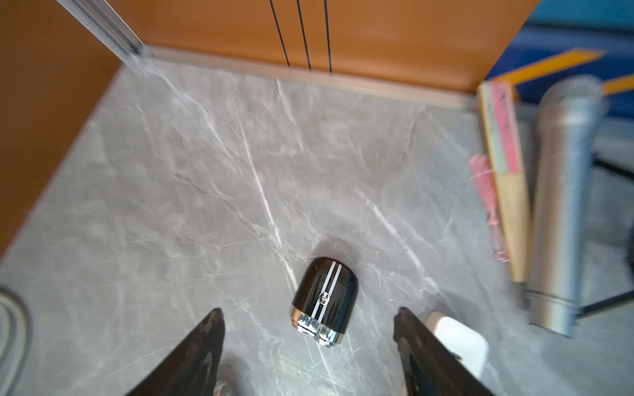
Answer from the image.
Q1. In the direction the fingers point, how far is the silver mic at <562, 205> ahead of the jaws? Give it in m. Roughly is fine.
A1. roughly 0.11 metres

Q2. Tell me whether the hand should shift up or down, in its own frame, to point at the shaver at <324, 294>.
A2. down

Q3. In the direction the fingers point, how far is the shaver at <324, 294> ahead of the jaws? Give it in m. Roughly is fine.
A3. roughly 0.09 metres

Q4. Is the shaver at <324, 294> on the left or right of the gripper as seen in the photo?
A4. right

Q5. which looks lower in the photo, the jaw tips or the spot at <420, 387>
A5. the spot at <420, 387>

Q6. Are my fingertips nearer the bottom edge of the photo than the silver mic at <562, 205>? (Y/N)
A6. Y

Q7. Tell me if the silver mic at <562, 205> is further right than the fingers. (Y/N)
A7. Y

